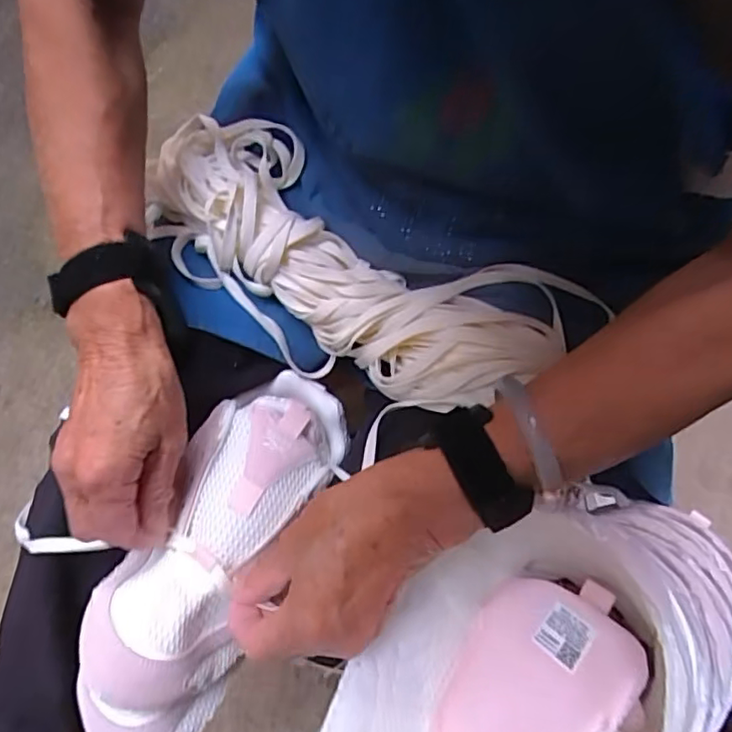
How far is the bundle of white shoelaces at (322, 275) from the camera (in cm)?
40.3
